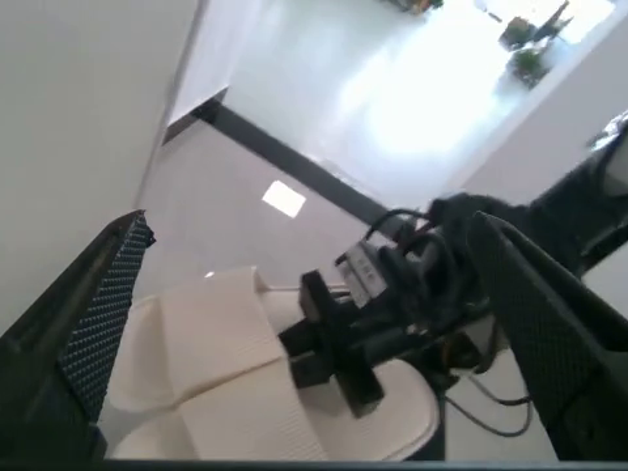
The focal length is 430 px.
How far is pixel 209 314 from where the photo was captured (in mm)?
303

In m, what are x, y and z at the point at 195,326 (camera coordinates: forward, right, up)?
(0.297, -0.084, -0.065)

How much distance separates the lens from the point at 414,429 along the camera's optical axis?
33.0 centimetres

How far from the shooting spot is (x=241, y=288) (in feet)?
1.046

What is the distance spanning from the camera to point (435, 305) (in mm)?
292

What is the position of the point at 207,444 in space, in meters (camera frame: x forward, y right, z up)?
(0.261, -0.067, -0.131)

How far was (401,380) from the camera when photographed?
352 mm

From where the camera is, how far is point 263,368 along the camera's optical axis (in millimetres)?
286

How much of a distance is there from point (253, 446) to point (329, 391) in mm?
91

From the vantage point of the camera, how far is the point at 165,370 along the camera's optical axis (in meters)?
0.292

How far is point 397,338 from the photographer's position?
1.040ft

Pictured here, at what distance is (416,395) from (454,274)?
0.119 meters

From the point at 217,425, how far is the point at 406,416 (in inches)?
5.91

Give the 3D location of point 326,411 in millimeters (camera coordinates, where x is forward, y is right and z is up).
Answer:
(329, 9, -136)

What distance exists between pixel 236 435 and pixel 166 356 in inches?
2.84

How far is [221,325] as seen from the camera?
299 millimetres
